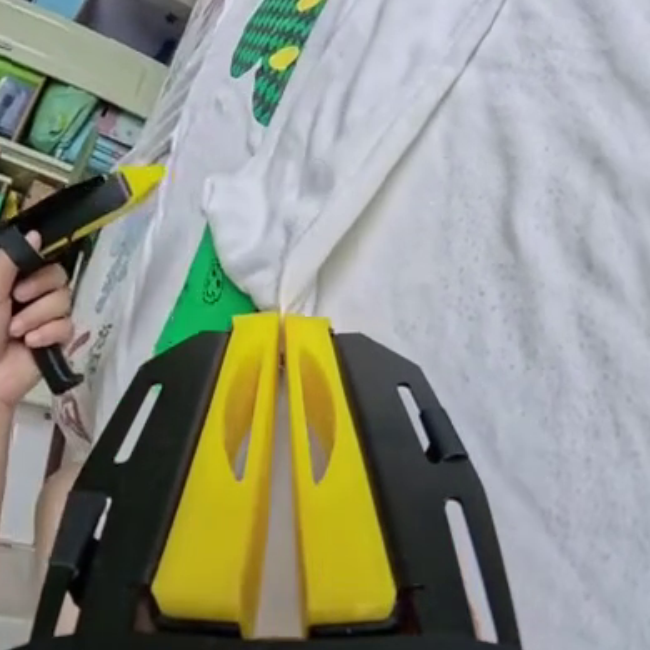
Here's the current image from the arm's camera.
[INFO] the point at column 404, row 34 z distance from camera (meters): 0.267
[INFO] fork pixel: No fork in view
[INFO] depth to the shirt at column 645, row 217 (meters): 0.140
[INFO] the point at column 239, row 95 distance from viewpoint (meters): 0.490
